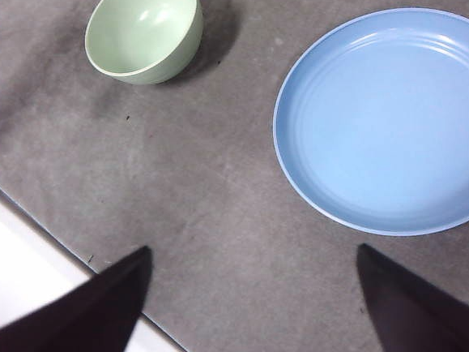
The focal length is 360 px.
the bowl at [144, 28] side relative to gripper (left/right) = left
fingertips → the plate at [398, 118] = 23.9 cm
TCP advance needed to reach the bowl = 36.7 cm
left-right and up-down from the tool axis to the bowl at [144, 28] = left 13.2 cm, then up 7.0 cm
